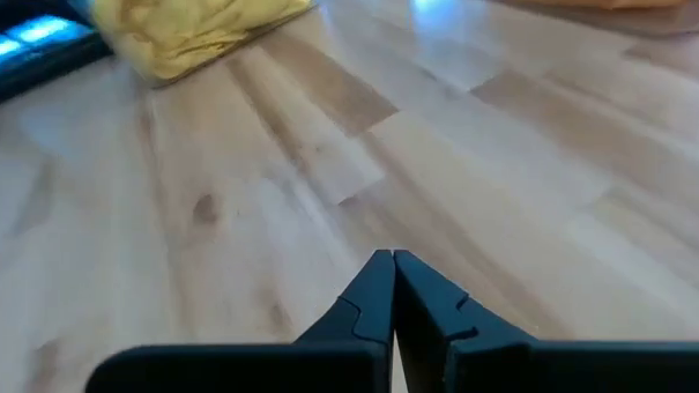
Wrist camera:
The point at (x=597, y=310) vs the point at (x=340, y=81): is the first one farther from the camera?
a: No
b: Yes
a: No
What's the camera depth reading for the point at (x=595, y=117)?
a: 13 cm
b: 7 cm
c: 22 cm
c: 22 cm
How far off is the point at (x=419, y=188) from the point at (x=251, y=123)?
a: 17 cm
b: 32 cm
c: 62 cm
a: 17 cm
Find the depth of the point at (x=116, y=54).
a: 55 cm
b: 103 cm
a: 55 cm
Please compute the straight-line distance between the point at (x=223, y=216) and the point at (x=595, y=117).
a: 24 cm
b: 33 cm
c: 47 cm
a: 24 cm
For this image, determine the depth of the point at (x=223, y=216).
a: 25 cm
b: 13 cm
a: 25 cm
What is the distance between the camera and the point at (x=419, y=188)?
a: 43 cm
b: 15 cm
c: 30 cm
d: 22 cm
d: 22 cm
